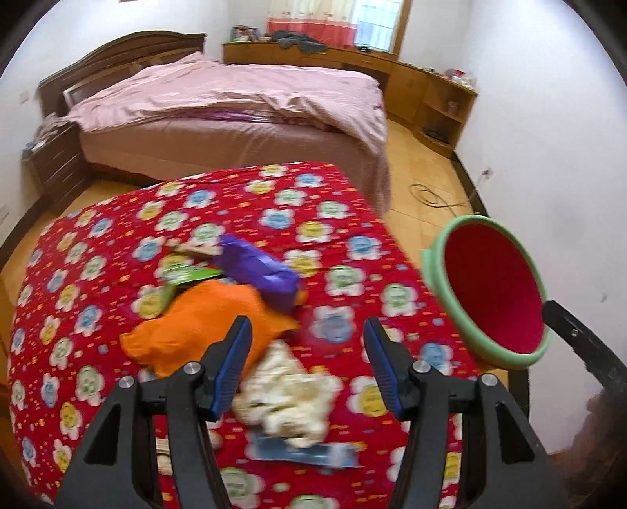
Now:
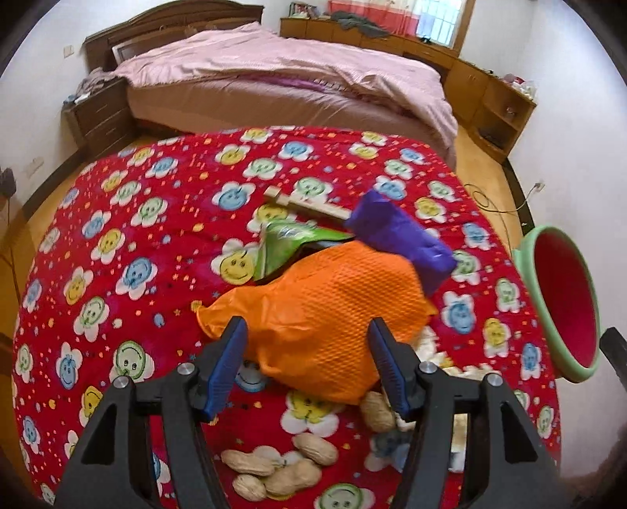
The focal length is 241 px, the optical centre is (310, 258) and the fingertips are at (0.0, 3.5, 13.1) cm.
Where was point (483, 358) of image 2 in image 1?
[362, 364]
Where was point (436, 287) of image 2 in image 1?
[290, 306]
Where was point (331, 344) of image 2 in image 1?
[193, 355]
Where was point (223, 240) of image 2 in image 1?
[140, 287]
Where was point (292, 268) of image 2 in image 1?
[173, 304]
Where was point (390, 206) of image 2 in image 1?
[238, 246]
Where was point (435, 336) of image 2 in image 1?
[295, 348]
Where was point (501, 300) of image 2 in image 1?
[389, 305]
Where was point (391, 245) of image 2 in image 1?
[246, 277]
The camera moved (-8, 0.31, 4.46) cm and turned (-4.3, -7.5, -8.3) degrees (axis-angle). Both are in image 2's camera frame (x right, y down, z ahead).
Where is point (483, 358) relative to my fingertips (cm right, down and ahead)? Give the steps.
In image 1: (362, 364)
Lens distortion: too large to triangulate
Depth ≈ 14.2 cm
Right of the camera ≈ 13.7 cm
Down from the camera ≈ 7.9 cm
From the fingertips = (right, down, depth) − fingertips = (13.7, 7.9, 14.2) − (0.0, 3.5, 13.1) = (13.7, 4.4, 1.1) cm
Is that point where the fingertips would close? no
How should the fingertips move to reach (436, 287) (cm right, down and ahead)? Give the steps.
In image 1: (290, 306)
Lens distortion: too large to triangulate
Depth ≈ 14.3 cm
Right of the camera ≈ 8.3 cm
Down from the camera ≈ 1.9 cm
From the fingertips = (right, down, depth) − fingertips = (8.3, 1.9, 14.3) − (0.0, 3.5, 13.1) = (8.3, -1.6, 1.2) cm
Is that point where the fingertips would close? no
